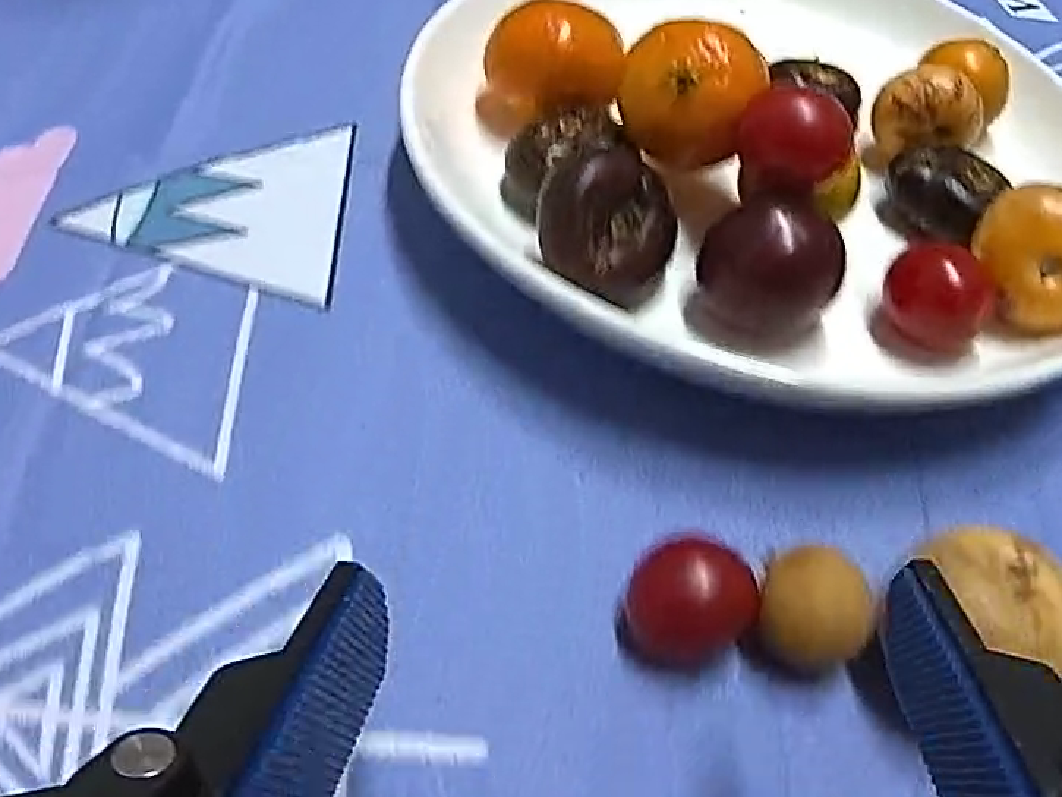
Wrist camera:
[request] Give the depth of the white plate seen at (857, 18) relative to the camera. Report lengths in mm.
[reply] Around 375 mm
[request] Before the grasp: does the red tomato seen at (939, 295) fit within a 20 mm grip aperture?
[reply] No
